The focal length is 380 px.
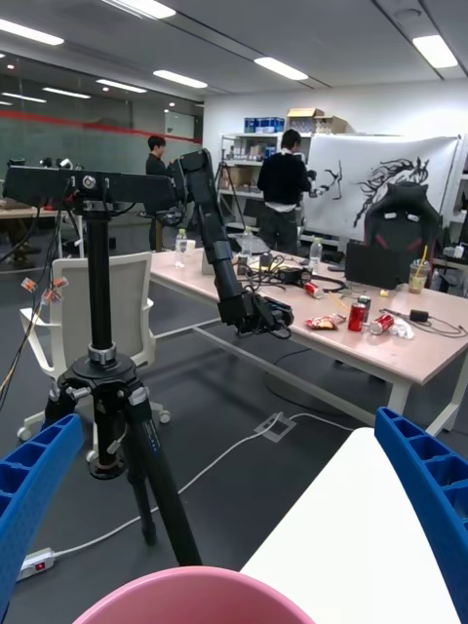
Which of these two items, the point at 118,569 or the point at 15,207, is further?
the point at 15,207

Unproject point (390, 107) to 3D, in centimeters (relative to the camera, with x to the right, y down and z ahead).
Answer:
(252.8, -331.4, 608.2)

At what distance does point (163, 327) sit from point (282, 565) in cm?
291.2

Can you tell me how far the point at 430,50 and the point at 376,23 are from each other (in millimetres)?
995

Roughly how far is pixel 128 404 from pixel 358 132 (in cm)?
705.9

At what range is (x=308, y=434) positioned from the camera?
6.574ft

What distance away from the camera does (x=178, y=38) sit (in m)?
5.045

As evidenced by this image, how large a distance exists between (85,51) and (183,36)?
6.398ft

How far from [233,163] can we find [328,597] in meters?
7.928

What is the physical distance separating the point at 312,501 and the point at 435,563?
166 mm

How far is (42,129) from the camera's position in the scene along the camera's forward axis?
6.032 m

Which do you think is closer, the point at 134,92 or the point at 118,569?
the point at 118,569

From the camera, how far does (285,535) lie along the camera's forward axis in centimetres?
50.5

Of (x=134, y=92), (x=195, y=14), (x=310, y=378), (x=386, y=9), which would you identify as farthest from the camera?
(x=134, y=92)

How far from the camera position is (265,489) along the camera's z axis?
5.371 ft

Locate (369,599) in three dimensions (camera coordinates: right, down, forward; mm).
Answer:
(157, 327, 436)

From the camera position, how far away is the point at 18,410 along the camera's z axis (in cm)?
209.3

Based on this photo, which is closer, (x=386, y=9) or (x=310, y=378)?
(x=310, y=378)

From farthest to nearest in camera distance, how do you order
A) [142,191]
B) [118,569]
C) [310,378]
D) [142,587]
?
1. [310,378]
2. [118,569]
3. [142,191]
4. [142,587]

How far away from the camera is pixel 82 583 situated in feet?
4.183

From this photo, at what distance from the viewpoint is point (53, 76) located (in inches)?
236.00

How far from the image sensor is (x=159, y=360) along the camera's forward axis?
8.995ft

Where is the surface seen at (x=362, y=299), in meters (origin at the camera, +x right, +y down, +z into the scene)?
(0.509, -0.059, 1.503)
